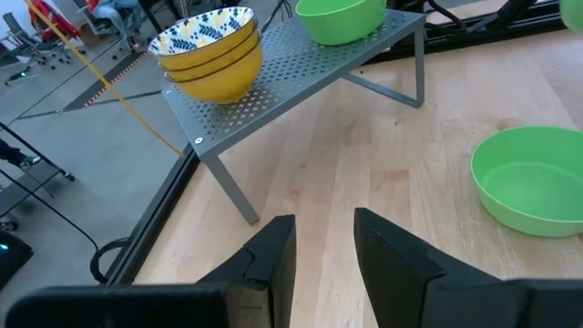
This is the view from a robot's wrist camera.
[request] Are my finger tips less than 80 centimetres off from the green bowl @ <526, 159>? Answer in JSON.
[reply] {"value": true}
